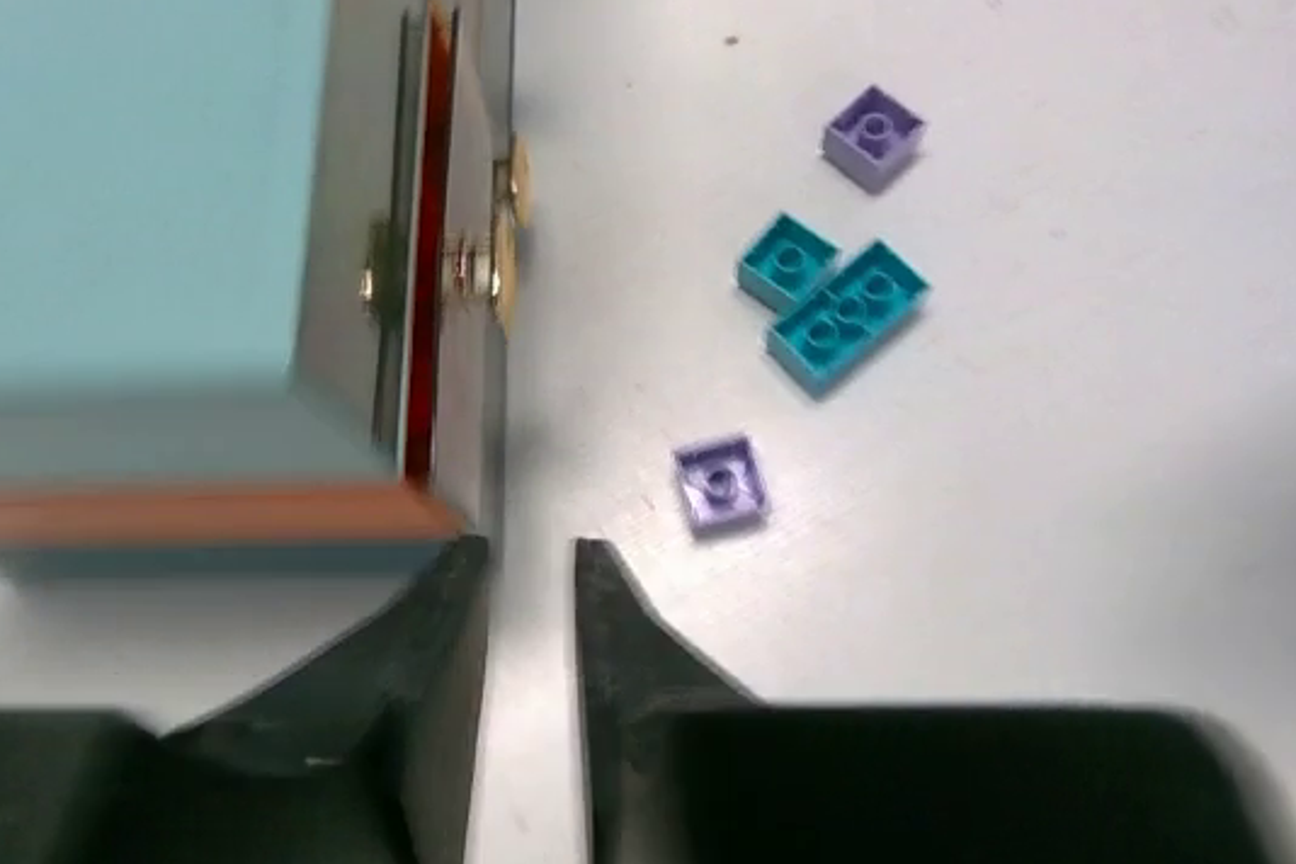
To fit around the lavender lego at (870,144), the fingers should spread 37 millimetres.
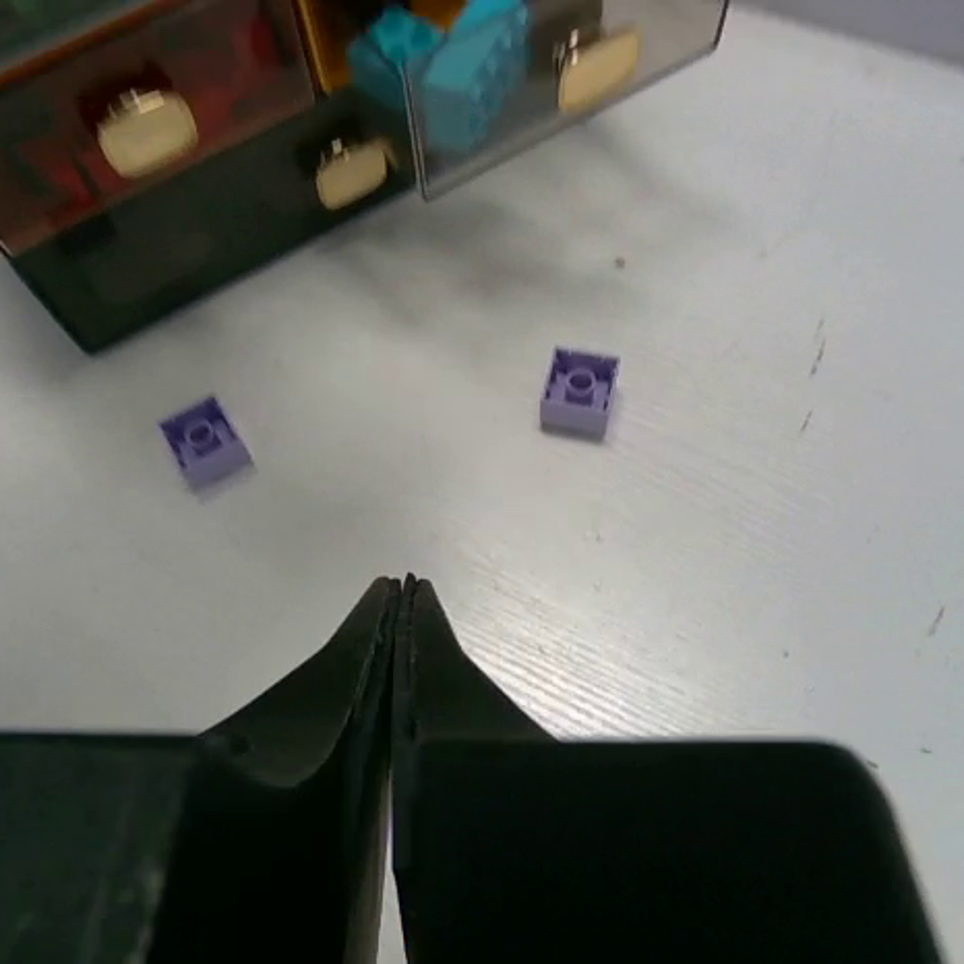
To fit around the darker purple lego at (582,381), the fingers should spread 32 millimetres.
